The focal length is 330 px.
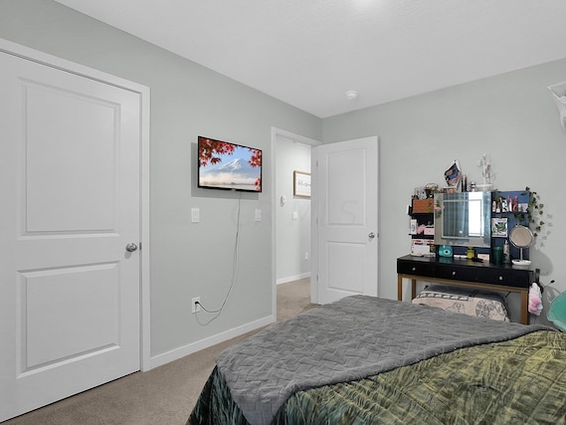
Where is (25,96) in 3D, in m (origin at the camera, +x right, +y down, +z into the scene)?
(-1.52, -0.69, 1.99)

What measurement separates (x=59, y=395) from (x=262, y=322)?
182 cm

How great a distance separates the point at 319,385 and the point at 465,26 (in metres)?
2.49

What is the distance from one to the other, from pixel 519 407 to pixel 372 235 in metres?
2.85

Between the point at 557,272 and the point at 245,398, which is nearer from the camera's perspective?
the point at 245,398

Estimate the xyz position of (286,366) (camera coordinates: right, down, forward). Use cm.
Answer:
(2, 57, 120)

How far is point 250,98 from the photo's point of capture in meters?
3.37

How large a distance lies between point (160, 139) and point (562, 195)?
3.38 meters

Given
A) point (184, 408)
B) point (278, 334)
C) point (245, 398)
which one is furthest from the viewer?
point (184, 408)

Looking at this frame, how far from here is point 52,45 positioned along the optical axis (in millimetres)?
2085

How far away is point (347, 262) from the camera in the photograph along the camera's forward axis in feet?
13.0

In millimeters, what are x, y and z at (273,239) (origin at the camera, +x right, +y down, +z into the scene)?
(-107, 296, 3605)

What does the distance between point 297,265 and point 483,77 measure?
13.3ft

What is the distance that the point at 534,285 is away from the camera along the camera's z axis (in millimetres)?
2608

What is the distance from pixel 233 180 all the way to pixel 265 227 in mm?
676

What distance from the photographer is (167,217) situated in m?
2.68

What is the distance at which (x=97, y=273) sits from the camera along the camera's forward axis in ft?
7.52

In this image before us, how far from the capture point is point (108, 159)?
2.34 meters

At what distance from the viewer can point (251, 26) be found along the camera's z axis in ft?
7.59

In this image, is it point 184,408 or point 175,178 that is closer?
point 184,408

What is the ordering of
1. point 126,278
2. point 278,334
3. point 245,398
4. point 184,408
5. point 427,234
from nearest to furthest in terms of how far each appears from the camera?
1. point 245,398
2. point 278,334
3. point 184,408
4. point 126,278
5. point 427,234

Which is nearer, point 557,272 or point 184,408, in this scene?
point 184,408

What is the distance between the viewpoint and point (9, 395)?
1935 mm
